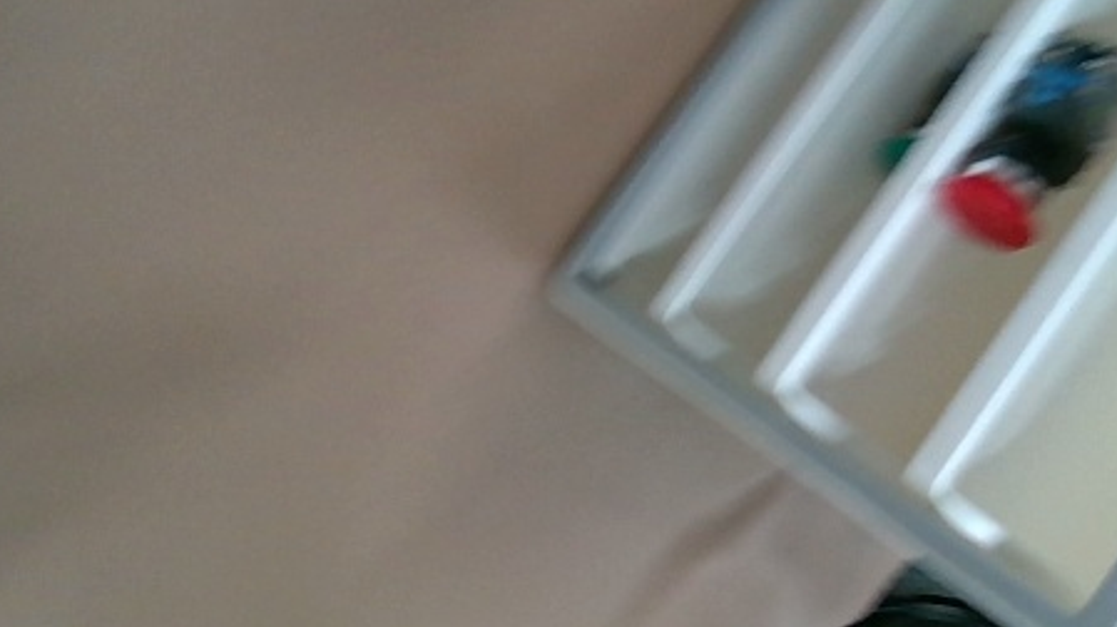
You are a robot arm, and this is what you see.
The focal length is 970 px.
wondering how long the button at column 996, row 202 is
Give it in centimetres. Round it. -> 4cm
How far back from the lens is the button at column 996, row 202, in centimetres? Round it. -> 35cm
